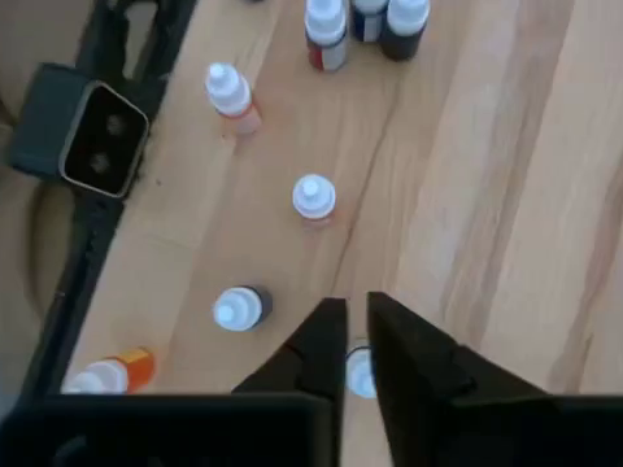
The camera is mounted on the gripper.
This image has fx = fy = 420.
- the spot at pixel (230, 253) depth (from camera) (cm): 21
- depth reading for the spot at pixel (356, 132) (cm): 21
- distance between the spot at pixel (356, 132) and the spot at pixel (483, 371) (cm): 16
- nearer item, the spot at pixel (530, 178) vs the spot at pixel (325, 197): spot at pixel (325, 197)
- line length the spot at pixel (530, 178) to the spot at pixel (255, 209) (cm): 13
- closer one (the spot at pixel (483, 371), the spot at pixel (602, 57)): spot at pixel (483, 371)
- the spot at pixel (255, 209) camera depth (cm): 21
